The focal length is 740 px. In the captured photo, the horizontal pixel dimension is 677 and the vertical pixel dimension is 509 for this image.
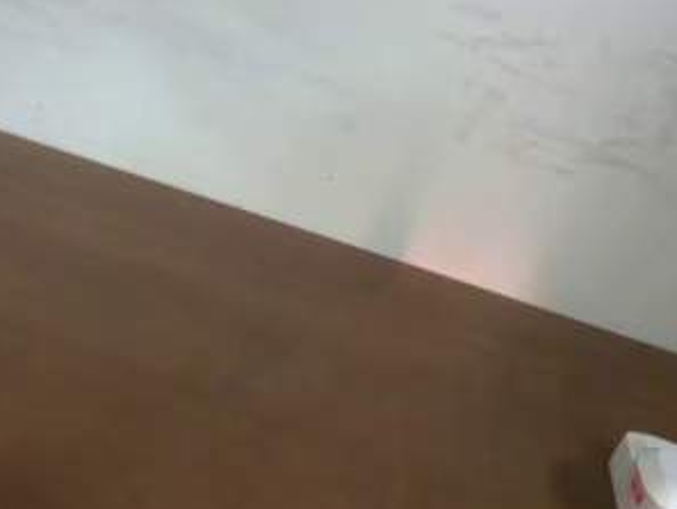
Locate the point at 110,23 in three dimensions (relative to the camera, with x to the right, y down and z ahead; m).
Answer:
(-0.188, -0.189, 0.602)

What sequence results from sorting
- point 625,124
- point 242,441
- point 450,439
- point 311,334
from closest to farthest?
1. point 242,441
2. point 450,439
3. point 311,334
4. point 625,124

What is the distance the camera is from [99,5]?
1.962 feet

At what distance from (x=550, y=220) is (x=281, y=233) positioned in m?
0.216

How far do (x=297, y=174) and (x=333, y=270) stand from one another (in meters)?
0.092

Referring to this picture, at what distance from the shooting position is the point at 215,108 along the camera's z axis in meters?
0.614

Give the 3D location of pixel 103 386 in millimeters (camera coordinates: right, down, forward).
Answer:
(-125, 70, 382)

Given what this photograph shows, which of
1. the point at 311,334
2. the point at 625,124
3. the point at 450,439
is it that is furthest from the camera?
the point at 625,124

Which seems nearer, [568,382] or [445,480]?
[445,480]

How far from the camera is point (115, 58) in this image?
612 millimetres

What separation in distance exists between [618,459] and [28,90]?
54.5 cm

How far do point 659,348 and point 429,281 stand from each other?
19.6 cm

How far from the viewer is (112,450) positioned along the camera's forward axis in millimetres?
343

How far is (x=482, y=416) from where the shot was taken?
46.1cm

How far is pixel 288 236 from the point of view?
62.3 centimetres

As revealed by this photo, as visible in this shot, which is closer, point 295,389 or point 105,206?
point 295,389

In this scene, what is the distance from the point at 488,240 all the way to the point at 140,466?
370mm

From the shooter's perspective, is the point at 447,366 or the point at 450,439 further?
the point at 447,366

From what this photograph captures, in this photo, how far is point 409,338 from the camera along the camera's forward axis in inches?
20.59

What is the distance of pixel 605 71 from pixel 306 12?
224 mm

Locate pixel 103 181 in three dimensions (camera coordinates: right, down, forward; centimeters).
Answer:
(-19.9, -6.2, 61.6)

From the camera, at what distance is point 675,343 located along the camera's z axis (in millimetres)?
625

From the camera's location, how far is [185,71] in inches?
23.89
